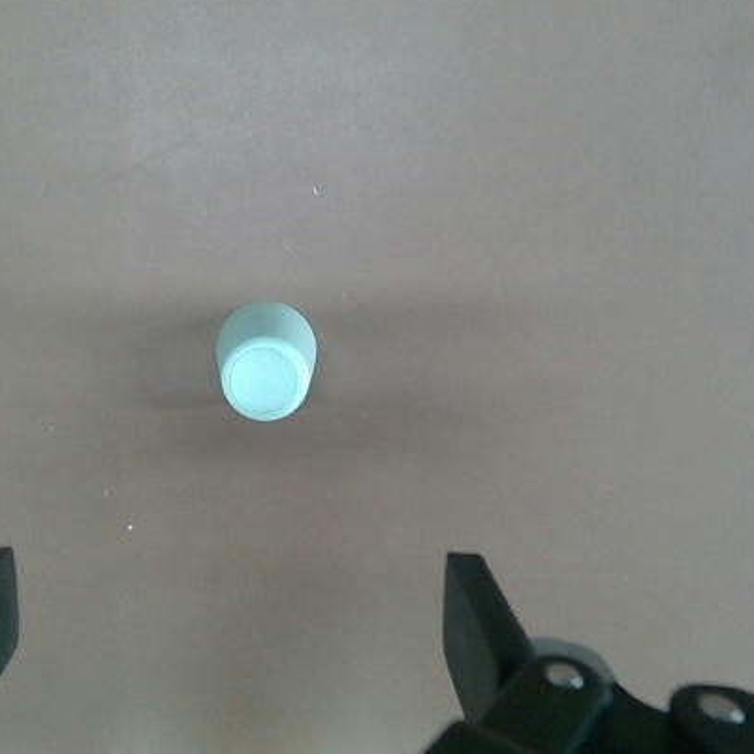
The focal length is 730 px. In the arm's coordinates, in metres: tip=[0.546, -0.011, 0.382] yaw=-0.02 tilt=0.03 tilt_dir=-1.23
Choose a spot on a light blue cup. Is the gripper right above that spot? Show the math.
Light blue cup: pixel (267, 341)
Going straight down, the gripper lands at: (260, 329)
Offset right in the picture ≈ 0.005 m
Offset up in the picture ≈ -0.006 m
Picture right, in the arm's axes = (cos(yaw), sin(yaw)) = (cos(-0.02), sin(-0.02)) = (1.000, -0.020)
Picture up, in the arm's axes = (-sin(yaw), cos(yaw)) = (0.020, 1.000)
Move = offset right * picture right + offset up * picture up = 0.005 * (1.000, -0.020) + (-0.006) * (0.020, 1.000) = (0.005, -0.006) m
New position = tip + move = (0.546, -0.011) + (0.005, -0.006) = (0.551, -0.017) m
Length of the move = sqrt(0.005^2 + (-0.006)^2) = 0.008 m
Lined up (within 0.02 m)? 0.008 < 0.02, so yes
